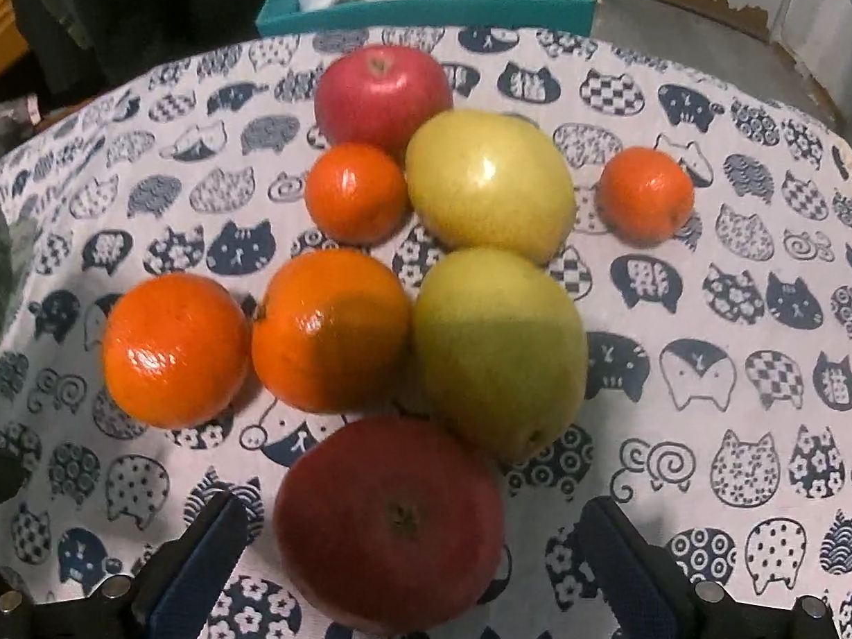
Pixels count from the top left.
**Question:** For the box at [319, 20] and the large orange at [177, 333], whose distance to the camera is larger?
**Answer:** box

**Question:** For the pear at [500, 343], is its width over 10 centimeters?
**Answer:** No

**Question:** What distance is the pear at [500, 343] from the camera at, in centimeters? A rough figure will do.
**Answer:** 12

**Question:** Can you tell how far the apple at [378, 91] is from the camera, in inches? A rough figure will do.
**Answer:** 6

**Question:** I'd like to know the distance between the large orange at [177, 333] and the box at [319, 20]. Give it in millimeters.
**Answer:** 376

